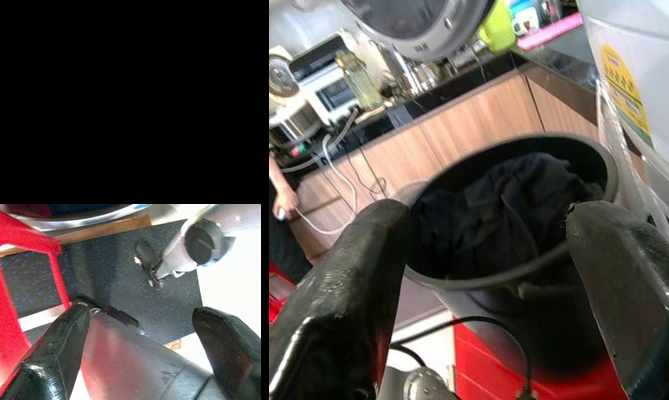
- In this picture, how far from the camera is the dark speckled floor located at (106,277)? Roughly is fine.
- 25 inches
- As seen in the photo, which lies farther from the camera: the spot at pixel (135,217) or the spot at pixel (24,310)?
- the spot at pixel (135,217)
- Distance of the spot at pixel (83,275) from the lens? Roughly is fine.
- 25 inches
- What's the z-distance of the spot at pixel (10,273) from the camera? Roughly is fine.
- 22 inches
